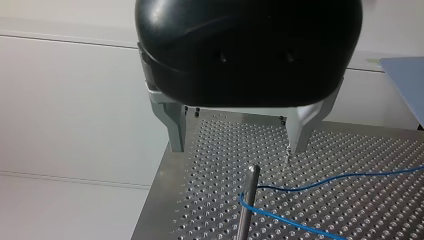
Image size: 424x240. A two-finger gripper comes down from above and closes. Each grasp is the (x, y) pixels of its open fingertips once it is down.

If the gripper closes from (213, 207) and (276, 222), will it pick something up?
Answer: No

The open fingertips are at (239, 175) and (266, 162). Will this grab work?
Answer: No

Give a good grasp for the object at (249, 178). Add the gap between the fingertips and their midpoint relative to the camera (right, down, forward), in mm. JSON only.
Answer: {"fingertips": [[230, 192], [265, 203]], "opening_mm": 34, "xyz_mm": [30, 63, 281]}

